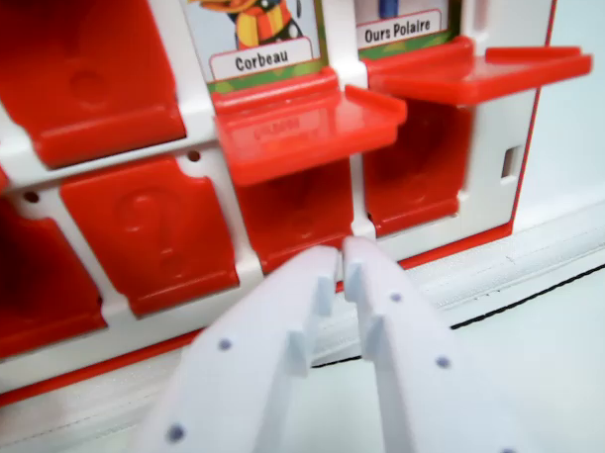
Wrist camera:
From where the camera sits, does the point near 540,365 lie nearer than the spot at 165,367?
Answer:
no
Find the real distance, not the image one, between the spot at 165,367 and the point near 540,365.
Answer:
about 125 millimetres
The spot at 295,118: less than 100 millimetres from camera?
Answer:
yes
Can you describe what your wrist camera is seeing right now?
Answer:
I see part of a white and red plastic game board with rows of red flaps, some folded down and some standing up. Two illustrated cards with French animal names are visible near the top. My white gripper fingers reach in from the bottom of the view, over a pale surface.
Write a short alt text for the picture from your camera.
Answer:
White gripper fingers reach toward a red and white board game with flip-up flaps and picture cards.
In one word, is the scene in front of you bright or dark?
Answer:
Bright
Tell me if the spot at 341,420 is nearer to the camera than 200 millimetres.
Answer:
yes
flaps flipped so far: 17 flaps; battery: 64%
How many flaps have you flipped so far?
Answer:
I have flipped 17 flaps so far.
